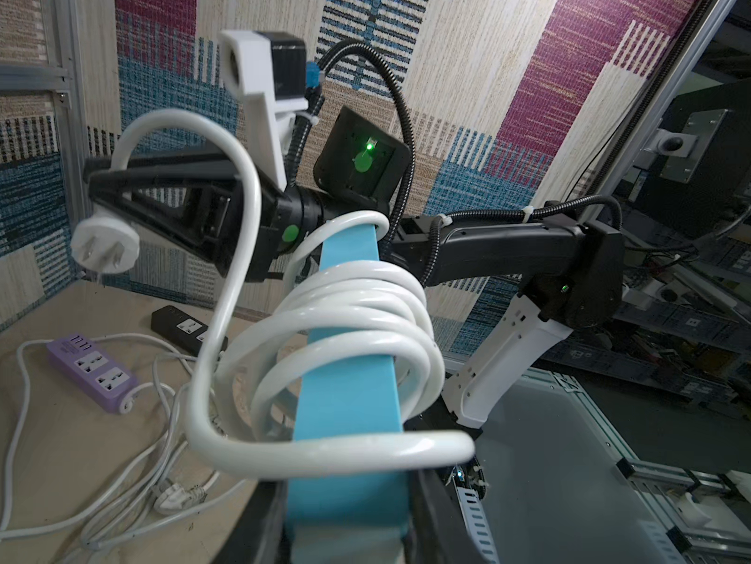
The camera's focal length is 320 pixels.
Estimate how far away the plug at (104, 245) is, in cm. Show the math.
Actual size ≈ 3.8 cm
Endpoints: (91, 270), (120, 218)
Size in pixels = √((120 − 91)² + (270 − 218)²) = 60 px
Depth = focal length × actual size / size in pixels = 320 × 3.8 / 60 = 20.3 cm
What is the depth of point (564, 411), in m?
0.805
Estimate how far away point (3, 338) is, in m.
0.522
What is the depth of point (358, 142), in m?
0.268
